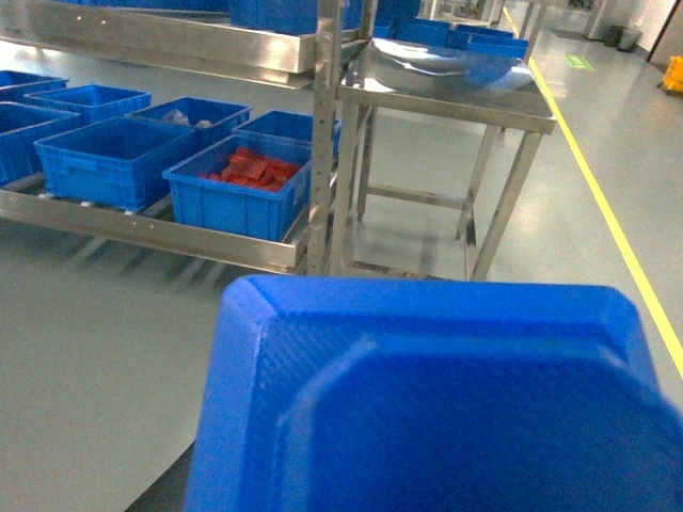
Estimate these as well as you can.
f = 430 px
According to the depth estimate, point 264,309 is eight centimetres from the camera.
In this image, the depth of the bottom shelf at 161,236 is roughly one hundred twenty-nine centimetres.
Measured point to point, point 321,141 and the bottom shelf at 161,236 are fifty-six centimetres apart.
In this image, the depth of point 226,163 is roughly one hundred fifty-four centimetres.
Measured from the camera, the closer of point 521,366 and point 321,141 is point 521,366.
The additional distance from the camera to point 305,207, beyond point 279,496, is one hundred thirty-seven centimetres.
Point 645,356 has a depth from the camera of seven centimetres.
